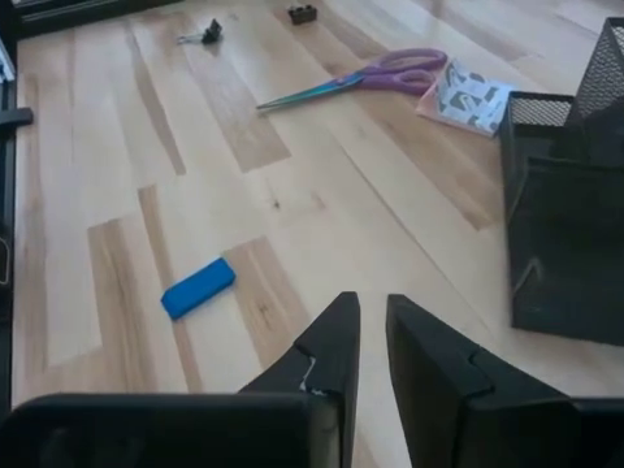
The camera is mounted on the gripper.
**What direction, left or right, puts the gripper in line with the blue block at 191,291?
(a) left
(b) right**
a

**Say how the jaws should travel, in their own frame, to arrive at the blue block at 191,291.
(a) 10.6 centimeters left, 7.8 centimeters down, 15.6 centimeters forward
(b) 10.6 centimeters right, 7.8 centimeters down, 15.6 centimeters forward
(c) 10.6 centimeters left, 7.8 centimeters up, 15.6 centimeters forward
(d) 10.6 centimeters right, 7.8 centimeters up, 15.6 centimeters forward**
a

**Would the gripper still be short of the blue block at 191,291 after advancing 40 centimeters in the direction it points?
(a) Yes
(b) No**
b

